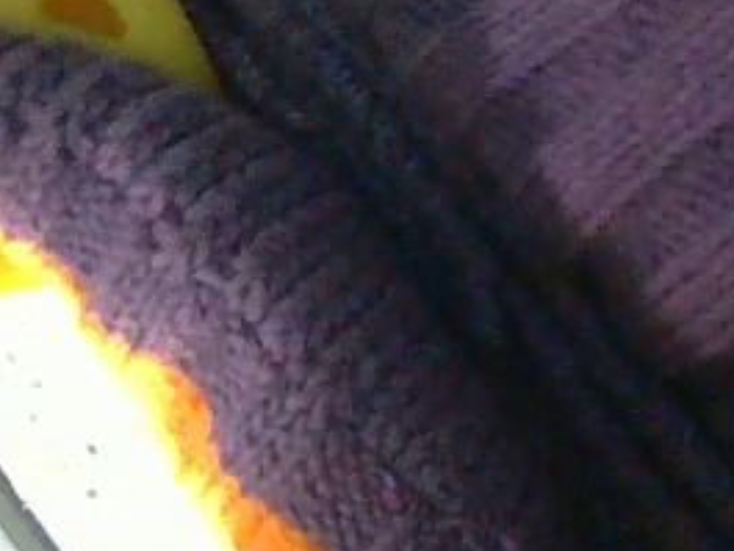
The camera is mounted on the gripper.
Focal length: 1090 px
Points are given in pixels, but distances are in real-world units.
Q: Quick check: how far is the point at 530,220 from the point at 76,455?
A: 4.5 in.
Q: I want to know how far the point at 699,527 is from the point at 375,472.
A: 1.1 in.
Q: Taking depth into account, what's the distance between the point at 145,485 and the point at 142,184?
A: 4.0 in.
